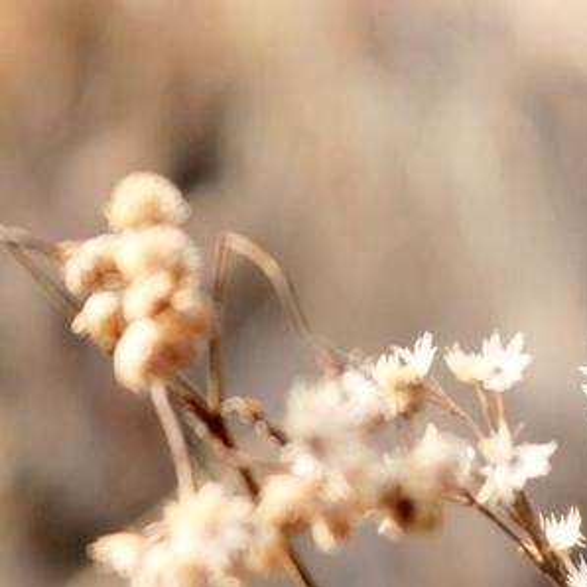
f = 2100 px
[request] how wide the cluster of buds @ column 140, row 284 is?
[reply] 0.010 meters
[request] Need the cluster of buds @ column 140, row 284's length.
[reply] 0.016 meters
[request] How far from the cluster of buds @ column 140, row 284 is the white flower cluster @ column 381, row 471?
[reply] 0.023 meters
